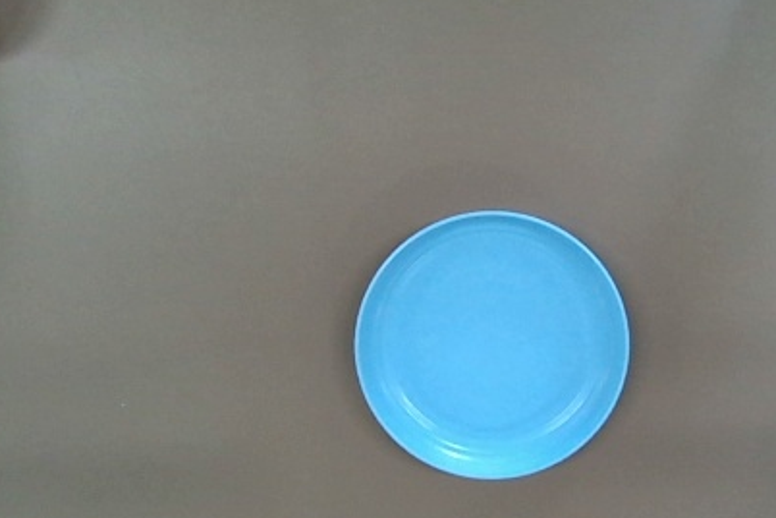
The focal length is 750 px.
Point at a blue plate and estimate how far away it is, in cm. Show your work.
Position in the image: (493, 346)
Opposite edges: (354, 345), (630, 345)
Apparent size = 630 - 354 = 276 px
True size ≈ 20.0 cm
Distance = focal length × true size / apparent size = 750 × 20.0 / 276 = 54.3 cm
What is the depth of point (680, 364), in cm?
56.2
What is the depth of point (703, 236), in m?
0.54
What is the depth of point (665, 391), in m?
0.57
